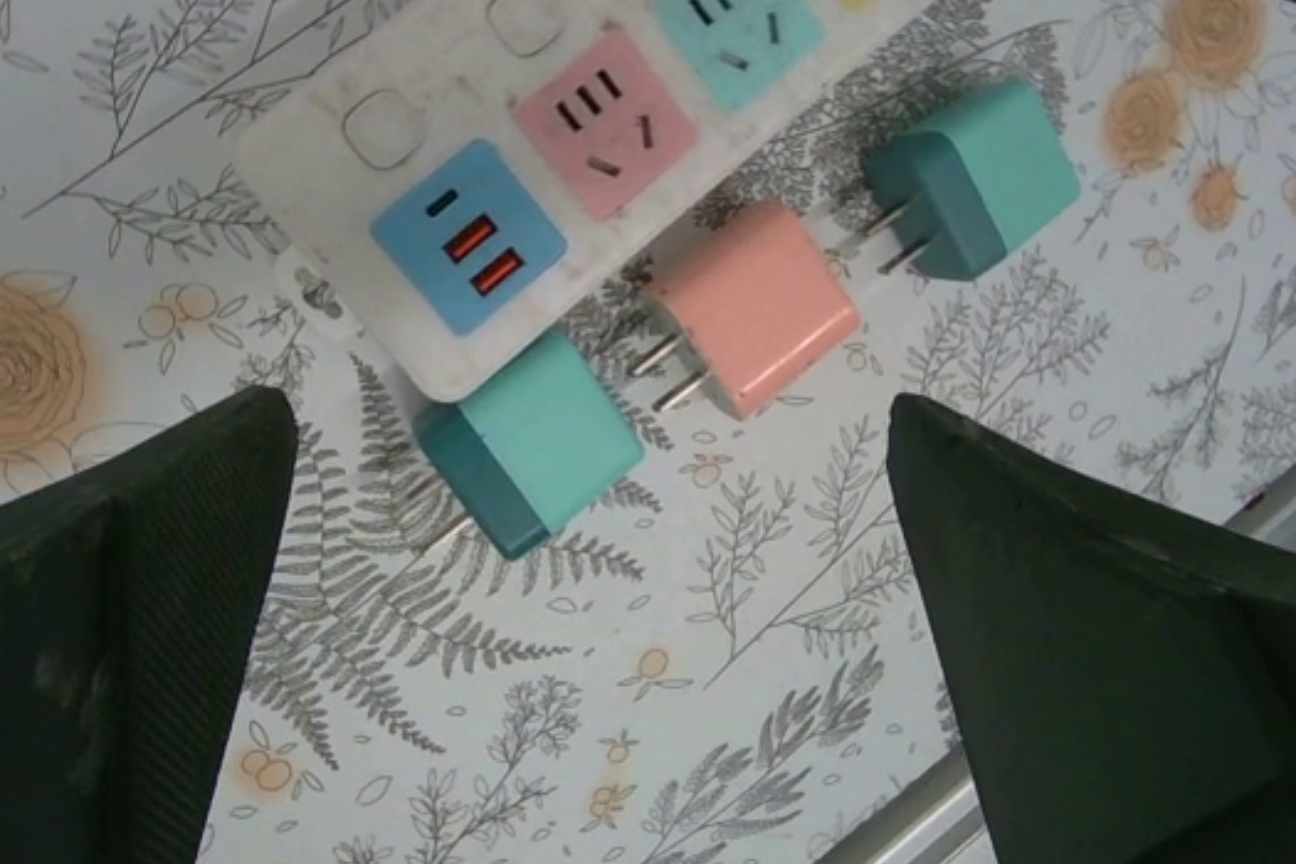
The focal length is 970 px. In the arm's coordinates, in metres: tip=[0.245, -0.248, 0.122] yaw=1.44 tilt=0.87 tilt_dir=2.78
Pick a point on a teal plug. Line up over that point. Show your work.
Teal plug: pixel (968, 186)
Going straight down, the gripper lands at: (501, 358)
Gap right in the picture ≈ 0.127 m
Gap up in the picture ≈ 0.043 m
Picture right, in the arm's axes = (cos(yaw), sin(yaw)) = (cos(1.44), sin(1.44)) = (0.130, 0.991)
Picture up, in the arm's axes = (-sin(yaw), cos(yaw)) = (-0.991, 0.130)
Move = gap right × picture right + gap up × picture up = 0.127 × (0.130, 0.991) + 0.043 × (-0.991, 0.130) = (-0.026, 0.131) m
Target = tip + move = (0.245, -0.248) + (-0.026, 0.131) = (0.219, -0.117) m
Distance to move = √((-0.026)² + 0.131²) = 0.134 m
Lined up before moving (within 0.02 m)? 0.134 ≥ 0.02, so no
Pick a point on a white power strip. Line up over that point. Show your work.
White power strip: pixel (507, 139)
Going straight down, the gripper lands at: (501, 358)
Gap right in the picture ≈ 0.001 m
Gap up in the picture ≈ 0.051 m
Picture right, in the arm's axes = (cos(yaw), sin(yaw)) = (cos(1.44), sin(1.44)) = (0.130, 0.991)
Picture up, in the arm's axes = (-sin(yaw), cos(yaw)) = (-0.991, 0.130)
Move = gap right × picture right + gap up × picture up = 0.001 × (0.130, 0.991) + 0.051 × (-0.991, 0.130) = (-0.050, 0.008) m
Target = tip + move = (0.245, -0.248) + (-0.050, 0.008) = (0.195, -0.240) m
Distance to move = √((-0.050)² + 0.008²) = 0.051 m
Lined up before moving (within 0.02 m)? 0.051 ≥ 0.02, so no
